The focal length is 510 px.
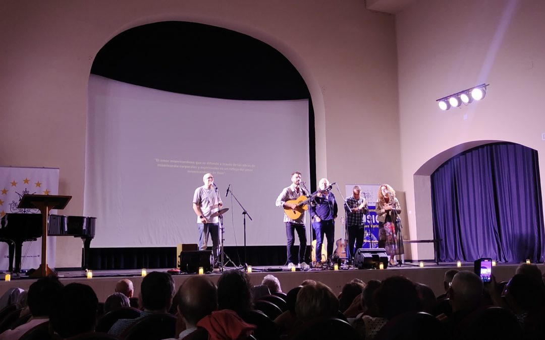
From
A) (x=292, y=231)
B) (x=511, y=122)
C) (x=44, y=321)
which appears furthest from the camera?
(x=511, y=122)

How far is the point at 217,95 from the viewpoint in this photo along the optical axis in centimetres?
1003

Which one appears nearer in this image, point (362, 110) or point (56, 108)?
point (56, 108)

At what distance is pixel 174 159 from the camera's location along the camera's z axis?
31.2 feet

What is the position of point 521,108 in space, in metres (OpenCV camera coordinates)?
(4.19, -1.04, 8.59)

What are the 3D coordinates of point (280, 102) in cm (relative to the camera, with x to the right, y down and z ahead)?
(18, -142, 1072)

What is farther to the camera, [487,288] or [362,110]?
[362,110]

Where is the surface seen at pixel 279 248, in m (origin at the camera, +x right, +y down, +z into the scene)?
(0.15, 1.60, 10.41)

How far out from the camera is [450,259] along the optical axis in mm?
10703

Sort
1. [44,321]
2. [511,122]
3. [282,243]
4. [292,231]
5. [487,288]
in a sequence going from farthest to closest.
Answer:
[282,243], [511,122], [292,231], [487,288], [44,321]

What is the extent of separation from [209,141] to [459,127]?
4.81 m

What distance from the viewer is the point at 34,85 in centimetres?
825

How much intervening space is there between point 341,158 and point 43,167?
5.62 metres

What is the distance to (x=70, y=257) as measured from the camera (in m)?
8.18

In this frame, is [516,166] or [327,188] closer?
[327,188]

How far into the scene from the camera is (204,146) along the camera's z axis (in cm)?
979

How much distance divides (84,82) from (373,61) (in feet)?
19.9

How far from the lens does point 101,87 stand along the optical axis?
9086mm

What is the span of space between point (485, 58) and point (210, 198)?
5694 mm

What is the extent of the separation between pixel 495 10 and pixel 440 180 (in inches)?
141

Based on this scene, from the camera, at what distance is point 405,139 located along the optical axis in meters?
11.0

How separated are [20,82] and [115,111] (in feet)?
5.21

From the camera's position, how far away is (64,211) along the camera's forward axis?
8.19 metres
